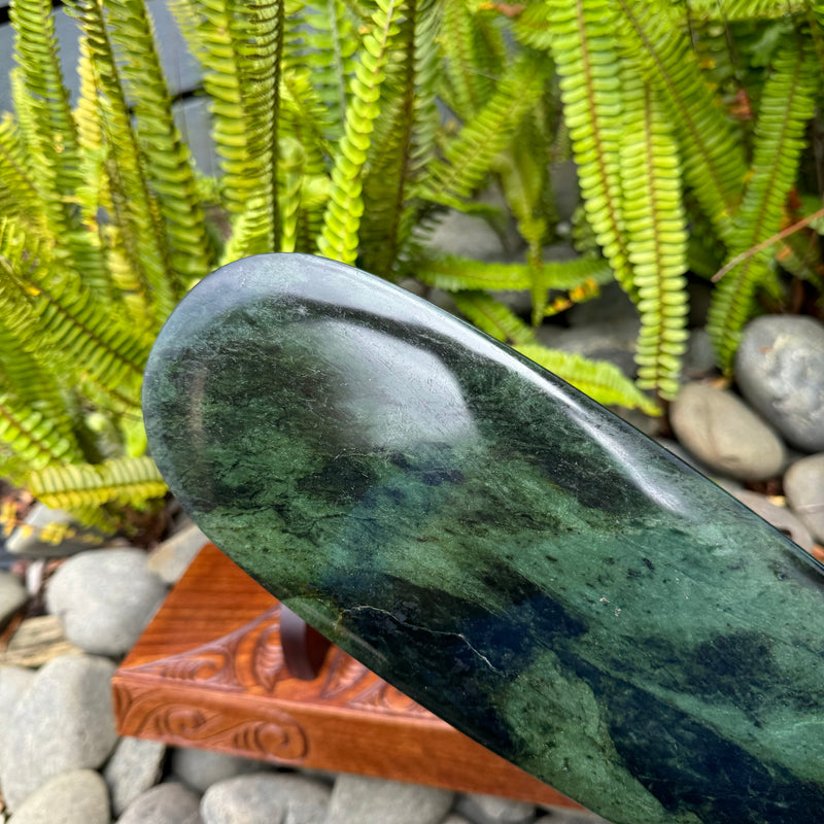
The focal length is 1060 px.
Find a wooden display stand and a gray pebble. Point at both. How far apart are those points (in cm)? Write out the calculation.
Wooden display stand: at (278, 710), depth: about 49.2 cm
Gray pebble: at (105, 598), depth: about 58.7 cm
Difference in the image plane: about 11.4 cm
Depth difference = 58.7 - 49.2 = 9.5 cm
Total distance = sqrt(difference in the image plane^2 + depth difference^2) = sqrt(11.4^2 + 9.5^2) = 14.8 cm
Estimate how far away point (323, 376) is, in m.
0.391
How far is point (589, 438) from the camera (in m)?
0.375
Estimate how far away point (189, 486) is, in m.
0.411
